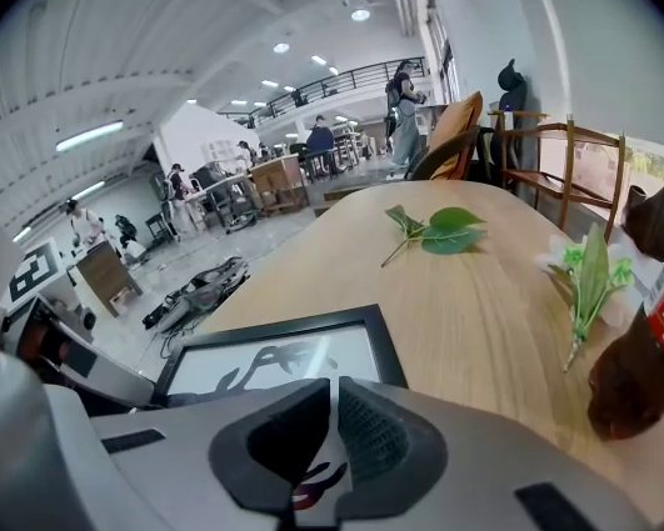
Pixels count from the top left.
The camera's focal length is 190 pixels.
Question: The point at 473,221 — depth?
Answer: 22.4cm

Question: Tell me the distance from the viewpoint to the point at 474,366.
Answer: 9.7cm

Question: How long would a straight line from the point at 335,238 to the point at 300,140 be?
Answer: 329.9cm

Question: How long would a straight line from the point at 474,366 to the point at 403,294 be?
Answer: 8.9cm

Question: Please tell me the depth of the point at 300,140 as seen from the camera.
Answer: 287.0cm

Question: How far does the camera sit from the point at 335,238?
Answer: 32.5cm

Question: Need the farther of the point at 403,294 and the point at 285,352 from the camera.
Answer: The point at 403,294

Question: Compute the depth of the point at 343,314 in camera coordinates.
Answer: 16.3cm

